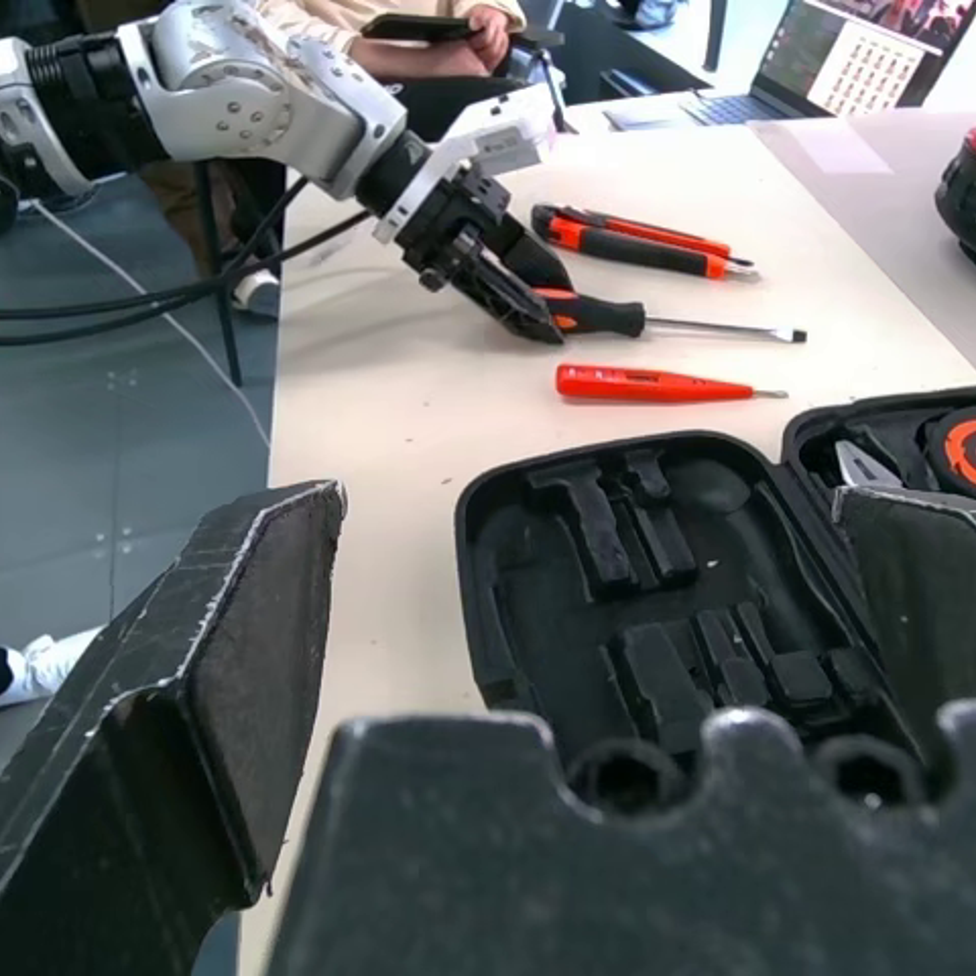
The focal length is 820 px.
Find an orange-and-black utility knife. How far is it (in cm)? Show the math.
Position in the image: (600, 234)
Edge pixels: (533, 219), (754, 271)
Span in the image = sqrt((754 - 533)^2 + (271 - 219)^2) = 227 px
Actual span: about 14.8 cm
Depth = focal length * actual span / span in the image = 820 * 14.8 / 227 = 53.5 cm
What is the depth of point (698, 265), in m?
0.51
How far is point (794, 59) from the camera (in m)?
1.10
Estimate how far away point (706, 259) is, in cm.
51.1
